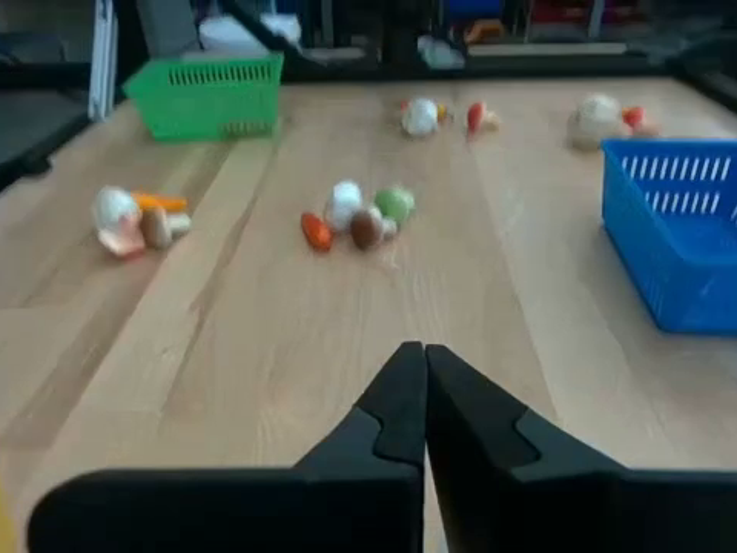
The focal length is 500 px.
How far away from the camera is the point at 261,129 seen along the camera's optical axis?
0.53 meters

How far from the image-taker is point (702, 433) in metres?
0.22

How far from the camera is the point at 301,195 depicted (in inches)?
16.44

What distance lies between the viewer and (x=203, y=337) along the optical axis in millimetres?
285

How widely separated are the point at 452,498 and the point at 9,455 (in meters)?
0.23

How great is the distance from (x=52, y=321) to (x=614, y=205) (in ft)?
1.18

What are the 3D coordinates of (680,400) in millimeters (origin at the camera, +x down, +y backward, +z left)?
(60, -236, -152)

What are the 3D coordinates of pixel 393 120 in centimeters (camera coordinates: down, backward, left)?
(-17.4, -55.5, -2.9)

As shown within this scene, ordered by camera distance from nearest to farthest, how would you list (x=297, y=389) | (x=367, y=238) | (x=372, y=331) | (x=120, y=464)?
(x=120, y=464)
(x=297, y=389)
(x=372, y=331)
(x=367, y=238)

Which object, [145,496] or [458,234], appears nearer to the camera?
[145,496]

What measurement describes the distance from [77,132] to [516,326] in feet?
1.72

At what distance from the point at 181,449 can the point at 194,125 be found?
0.39m

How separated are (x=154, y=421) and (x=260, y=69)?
0.46 meters

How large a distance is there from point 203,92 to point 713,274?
45.5 centimetres

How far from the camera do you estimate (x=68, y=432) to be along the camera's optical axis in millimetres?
236

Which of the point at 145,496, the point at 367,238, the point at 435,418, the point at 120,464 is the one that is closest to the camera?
the point at 145,496

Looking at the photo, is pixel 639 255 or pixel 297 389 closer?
pixel 297 389

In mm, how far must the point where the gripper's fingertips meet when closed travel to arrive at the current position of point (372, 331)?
176

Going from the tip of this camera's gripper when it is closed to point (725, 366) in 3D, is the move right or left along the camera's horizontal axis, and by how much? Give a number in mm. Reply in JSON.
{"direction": "right", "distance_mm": 172}

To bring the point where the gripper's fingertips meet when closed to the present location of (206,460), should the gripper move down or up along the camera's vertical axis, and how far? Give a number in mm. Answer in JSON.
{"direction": "down", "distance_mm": 62}

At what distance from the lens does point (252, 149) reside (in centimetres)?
49.9

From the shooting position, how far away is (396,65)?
66.2cm

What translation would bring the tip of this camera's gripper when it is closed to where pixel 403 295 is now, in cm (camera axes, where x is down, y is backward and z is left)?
(-0.7, -20.0, -0.8)

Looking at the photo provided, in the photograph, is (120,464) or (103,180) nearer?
(120,464)

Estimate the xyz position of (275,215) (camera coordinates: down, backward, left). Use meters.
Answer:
(-0.048, -0.393, 0.073)

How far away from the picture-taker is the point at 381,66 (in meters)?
0.66

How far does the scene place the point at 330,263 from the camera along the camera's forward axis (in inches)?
13.33
